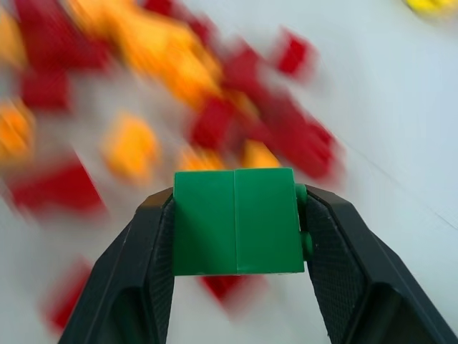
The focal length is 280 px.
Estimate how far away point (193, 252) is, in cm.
8.3
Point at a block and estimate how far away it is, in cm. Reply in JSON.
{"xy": [237, 218], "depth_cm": 8.6}
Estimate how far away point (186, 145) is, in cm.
19.9
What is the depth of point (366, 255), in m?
0.061
